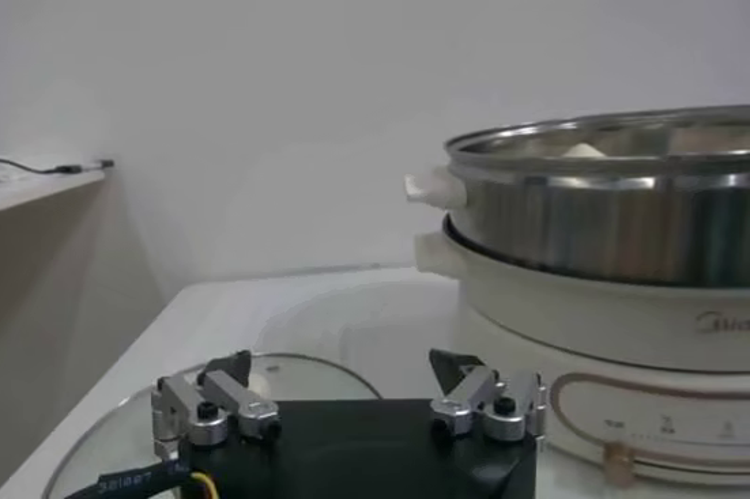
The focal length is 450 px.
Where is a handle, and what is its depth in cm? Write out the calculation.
Position in the image: (433, 188)
Edge pixels: (404, 187), (464, 187)
Size in the image = 464 − 404 = 60 px
Real size ≈ 4.9 cm
Depth = focal length × real size / size in the image = 450 × 4.9 / 60 = 36.8 cm
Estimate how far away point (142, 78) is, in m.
0.674
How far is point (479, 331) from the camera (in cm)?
36.1
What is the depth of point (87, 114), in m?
0.699
